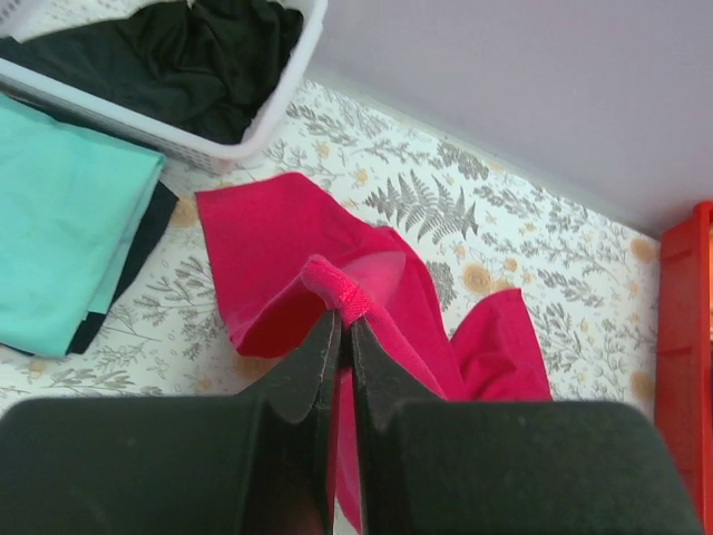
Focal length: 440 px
[request] If I'm looking through this camera, how far away is pixel (347, 31)? Tell me briefly.
[reply] Roughly 0.536 metres.
[request] Looking at this photo, is pixel (632, 204) or pixel (91, 182) farther from where the picture was taken? Tell me briefly.
[reply] Pixel (632, 204).
[request] Is pixel (64, 365) or is pixel (197, 105) the farther one from the camera? Answer in a sentence.
[reply] It's pixel (197, 105).
[request] Let me know the depth of pixel (76, 123). Tell me briefly.
[reply] Looks like 0.431 metres.
[request] distance camera pixel (82, 356)
Tell me briefly.
[reply] Roughly 0.400 metres.
